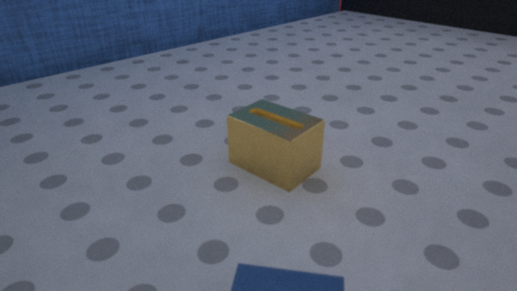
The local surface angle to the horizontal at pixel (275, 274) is 0°.
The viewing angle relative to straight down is 59°.
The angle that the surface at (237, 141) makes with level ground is 90°.
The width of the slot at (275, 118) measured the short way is 10 mm.
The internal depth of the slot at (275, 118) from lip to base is 3 mm.
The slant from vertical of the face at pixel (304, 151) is 0°.
